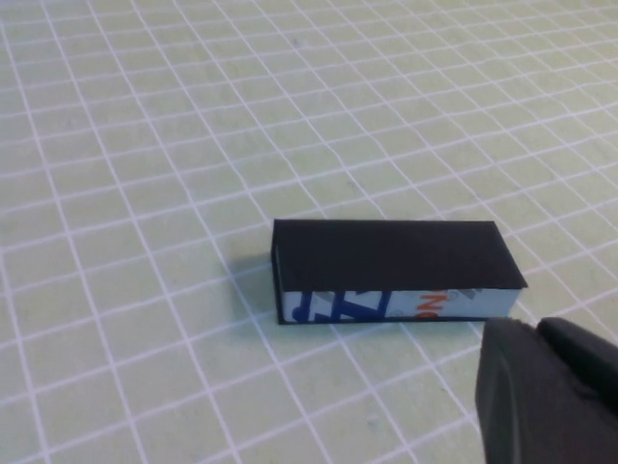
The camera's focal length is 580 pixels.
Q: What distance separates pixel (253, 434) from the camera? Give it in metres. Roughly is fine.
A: 0.35 m
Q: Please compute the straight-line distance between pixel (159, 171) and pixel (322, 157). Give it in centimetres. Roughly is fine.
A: 14 cm
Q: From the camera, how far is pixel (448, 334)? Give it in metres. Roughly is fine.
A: 0.40 m
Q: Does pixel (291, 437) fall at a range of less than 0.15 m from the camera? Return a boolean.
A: false
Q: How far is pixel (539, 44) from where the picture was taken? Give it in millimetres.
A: 701 mm
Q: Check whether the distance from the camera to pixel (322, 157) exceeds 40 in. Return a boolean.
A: false
